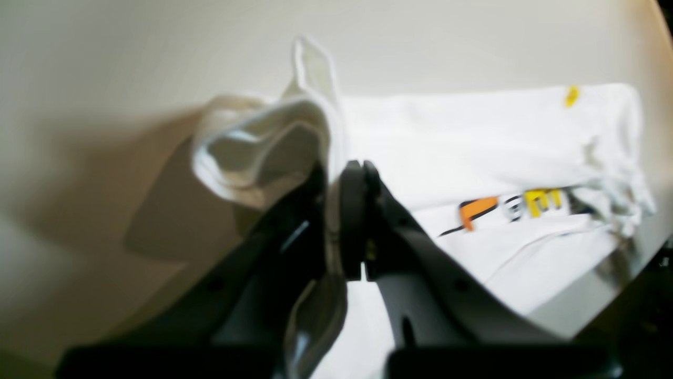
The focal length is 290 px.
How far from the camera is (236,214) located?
160mm

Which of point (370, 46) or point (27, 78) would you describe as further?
point (370, 46)

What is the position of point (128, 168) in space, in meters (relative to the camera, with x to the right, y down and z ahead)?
(-0.110, -0.012, 0.145)

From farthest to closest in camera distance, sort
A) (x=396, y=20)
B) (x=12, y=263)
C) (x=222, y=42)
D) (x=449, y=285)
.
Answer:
(x=396, y=20) → (x=222, y=42) → (x=12, y=263) → (x=449, y=285)

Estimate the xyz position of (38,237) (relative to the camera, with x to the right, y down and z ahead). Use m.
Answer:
(-0.139, 0.021, 0.128)

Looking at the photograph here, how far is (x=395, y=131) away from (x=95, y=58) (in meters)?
0.19

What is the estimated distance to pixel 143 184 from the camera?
148 mm

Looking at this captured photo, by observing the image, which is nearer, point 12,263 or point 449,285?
point 449,285

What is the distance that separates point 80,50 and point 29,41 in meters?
0.02

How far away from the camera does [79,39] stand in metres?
0.14

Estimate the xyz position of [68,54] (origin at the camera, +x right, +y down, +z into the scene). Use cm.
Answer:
(-13.5, -6.8, 13.8)

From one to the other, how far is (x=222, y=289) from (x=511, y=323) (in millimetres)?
60

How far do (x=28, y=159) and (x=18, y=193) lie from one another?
1.6 centimetres

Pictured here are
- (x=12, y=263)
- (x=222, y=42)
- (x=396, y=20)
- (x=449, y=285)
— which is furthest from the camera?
(x=396, y=20)

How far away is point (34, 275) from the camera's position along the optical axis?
12.6 cm

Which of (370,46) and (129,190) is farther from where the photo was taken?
(370,46)

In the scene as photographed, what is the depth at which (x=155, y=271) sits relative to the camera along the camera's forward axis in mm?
146

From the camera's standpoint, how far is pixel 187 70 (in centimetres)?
16.1

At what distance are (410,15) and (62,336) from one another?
1.014ft

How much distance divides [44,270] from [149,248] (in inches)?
1.63

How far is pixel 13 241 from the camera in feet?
0.40

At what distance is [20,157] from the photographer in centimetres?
12.7

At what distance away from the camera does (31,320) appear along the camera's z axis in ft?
0.41
